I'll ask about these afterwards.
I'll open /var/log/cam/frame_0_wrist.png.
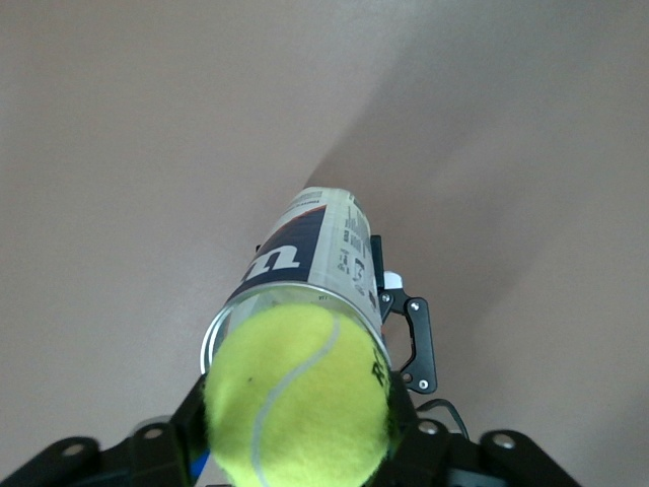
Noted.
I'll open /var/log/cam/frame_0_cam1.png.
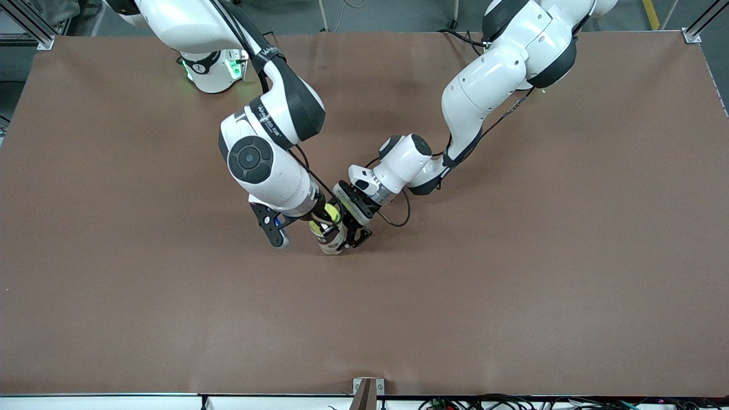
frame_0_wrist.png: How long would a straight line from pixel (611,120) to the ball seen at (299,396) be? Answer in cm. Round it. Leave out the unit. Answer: 35
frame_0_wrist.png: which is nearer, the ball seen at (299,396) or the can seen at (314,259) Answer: ball
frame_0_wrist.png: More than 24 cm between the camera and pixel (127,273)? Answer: yes
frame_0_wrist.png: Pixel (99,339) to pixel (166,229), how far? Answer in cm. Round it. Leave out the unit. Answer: 15
